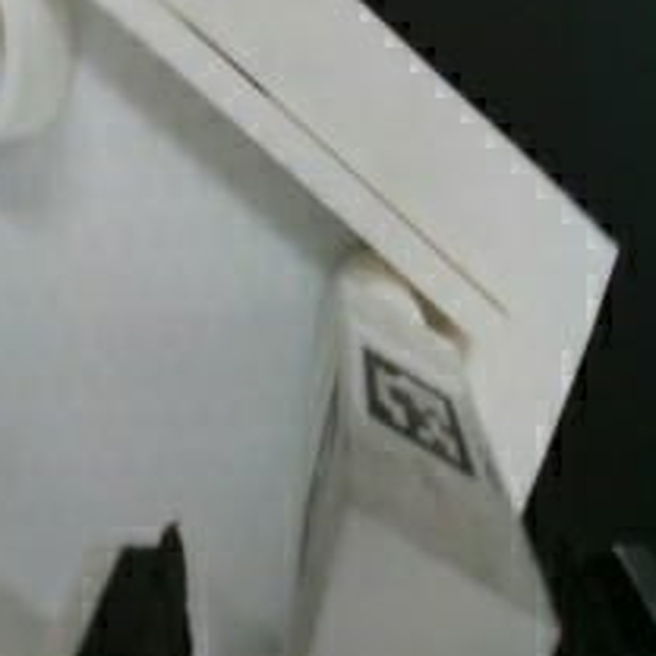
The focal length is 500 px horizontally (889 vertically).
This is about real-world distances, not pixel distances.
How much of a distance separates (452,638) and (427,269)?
6.9 centimetres

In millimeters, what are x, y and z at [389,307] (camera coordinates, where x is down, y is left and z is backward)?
(-3, -16, -125)

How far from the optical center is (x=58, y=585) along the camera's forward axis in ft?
0.570

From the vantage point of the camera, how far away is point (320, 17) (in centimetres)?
11.6

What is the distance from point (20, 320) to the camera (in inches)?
6.25

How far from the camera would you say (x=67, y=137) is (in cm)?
14.9

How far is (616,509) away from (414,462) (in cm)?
12.3

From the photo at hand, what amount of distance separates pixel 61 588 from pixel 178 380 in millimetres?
61

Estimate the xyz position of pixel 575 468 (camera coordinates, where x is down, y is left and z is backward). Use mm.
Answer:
(26, -82, -163)

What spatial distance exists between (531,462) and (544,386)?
12 millimetres

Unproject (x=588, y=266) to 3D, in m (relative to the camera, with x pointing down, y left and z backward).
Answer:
(-0.009, -0.066, -0.125)

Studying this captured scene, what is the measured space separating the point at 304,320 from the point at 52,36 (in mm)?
82

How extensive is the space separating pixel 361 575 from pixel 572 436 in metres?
0.124

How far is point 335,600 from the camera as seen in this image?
2.53 inches

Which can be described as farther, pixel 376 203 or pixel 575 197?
pixel 575 197

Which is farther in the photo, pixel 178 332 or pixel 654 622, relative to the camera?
pixel 178 332

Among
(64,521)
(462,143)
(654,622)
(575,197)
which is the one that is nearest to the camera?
(654,622)

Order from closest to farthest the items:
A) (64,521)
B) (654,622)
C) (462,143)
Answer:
(654,622) → (462,143) → (64,521)

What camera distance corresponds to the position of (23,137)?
0.460ft

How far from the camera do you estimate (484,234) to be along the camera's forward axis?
124mm

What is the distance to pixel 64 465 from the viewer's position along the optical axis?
6.55 inches

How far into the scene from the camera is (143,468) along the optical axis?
165 mm

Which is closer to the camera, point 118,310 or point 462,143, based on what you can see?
point 462,143
